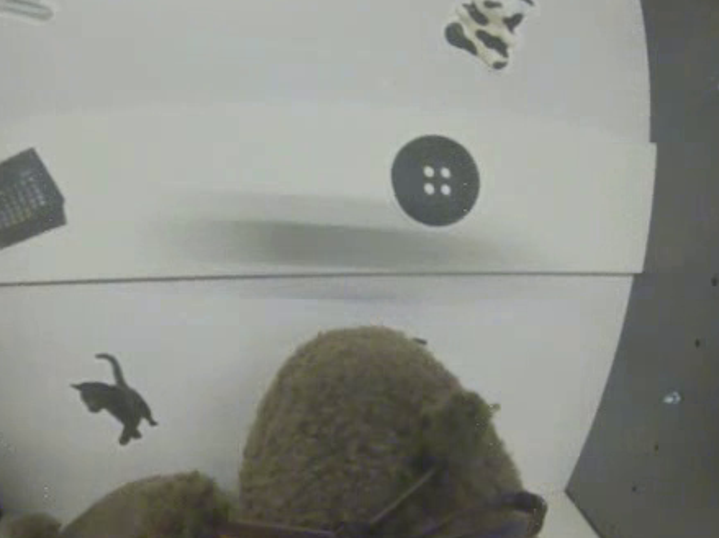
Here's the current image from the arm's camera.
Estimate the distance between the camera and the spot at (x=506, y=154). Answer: 22.2 cm or so.
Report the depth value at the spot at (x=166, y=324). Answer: Approximately 21.6 cm.
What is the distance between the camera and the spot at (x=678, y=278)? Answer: It's about 21.9 cm away.
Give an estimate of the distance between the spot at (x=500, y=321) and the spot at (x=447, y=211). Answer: Just about 6.4 cm.
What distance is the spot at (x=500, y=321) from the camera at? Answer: Estimated at 24.4 cm.
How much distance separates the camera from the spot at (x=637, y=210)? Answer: That's 24.0 cm.
